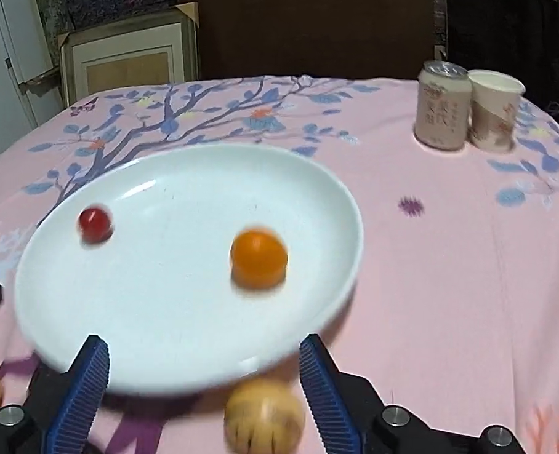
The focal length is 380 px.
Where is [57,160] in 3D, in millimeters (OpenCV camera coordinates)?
(-295, -94, 443)

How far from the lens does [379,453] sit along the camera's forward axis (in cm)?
7.0

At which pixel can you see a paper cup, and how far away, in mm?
[495, 109], 367 mm

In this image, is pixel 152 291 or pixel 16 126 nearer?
pixel 152 291

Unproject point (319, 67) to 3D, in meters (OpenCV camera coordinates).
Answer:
(0.156, -0.547, 1.227)

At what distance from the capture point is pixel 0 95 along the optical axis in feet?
3.713

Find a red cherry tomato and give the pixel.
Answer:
[95, 224]

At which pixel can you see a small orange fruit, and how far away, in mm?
[258, 257], 237 mm

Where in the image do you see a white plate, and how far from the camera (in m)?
(165, 307), 0.242 m

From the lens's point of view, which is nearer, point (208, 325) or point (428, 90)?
point (208, 325)

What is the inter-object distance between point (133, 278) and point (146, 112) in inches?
14.43

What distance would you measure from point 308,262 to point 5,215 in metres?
0.334

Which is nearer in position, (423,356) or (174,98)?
(423,356)

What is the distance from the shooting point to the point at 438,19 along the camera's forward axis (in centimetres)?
104.1

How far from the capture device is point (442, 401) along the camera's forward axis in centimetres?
18.4

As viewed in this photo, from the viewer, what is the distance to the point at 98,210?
290mm

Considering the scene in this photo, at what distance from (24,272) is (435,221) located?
13.14 inches

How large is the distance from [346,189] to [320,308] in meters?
0.105

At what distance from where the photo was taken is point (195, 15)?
3.871 ft

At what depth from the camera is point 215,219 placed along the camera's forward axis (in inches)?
12.36

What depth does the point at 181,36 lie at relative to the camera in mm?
1210

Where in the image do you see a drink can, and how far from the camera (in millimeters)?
(441, 106), 376 millimeters
